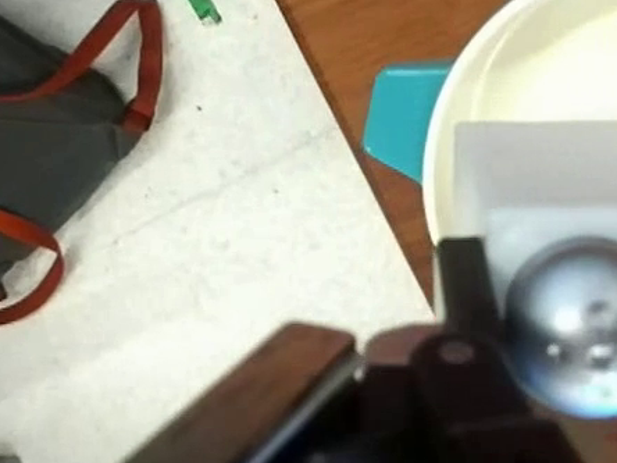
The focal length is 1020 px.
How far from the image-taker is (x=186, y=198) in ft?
3.978

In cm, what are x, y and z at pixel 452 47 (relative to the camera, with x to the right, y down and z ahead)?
(4.8, -6.2, 33.7)

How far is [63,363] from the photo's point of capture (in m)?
1.339

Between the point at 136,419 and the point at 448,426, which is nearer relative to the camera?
the point at 448,426

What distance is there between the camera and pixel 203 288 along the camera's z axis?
1.250 meters

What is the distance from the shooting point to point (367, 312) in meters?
1.214

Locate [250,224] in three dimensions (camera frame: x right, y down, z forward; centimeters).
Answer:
(-6.6, -0.8, 120.7)

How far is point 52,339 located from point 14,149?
0.330 m

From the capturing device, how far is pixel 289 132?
115.7 cm

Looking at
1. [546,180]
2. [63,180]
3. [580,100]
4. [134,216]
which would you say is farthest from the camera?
[134,216]

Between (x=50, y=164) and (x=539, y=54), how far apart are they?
33.65 inches

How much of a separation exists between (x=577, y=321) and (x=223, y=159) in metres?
1.049

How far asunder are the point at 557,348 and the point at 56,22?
43.33 inches

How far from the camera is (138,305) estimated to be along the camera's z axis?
4.195 feet

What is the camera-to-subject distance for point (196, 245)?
4.039ft

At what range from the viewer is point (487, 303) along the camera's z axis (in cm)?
14.1

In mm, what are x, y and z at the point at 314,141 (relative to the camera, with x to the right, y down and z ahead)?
(8, -102, 1154)

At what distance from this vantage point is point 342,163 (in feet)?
3.783

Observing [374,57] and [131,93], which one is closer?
[374,57]

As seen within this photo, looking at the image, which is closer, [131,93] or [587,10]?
[587,10]

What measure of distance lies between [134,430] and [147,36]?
521mm

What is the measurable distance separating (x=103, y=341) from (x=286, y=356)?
121.9cm

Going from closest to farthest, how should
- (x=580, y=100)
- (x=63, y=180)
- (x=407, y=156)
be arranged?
1. (x=407, y=156)
2. (x=580, y=100)
3. (x=63, y=180)
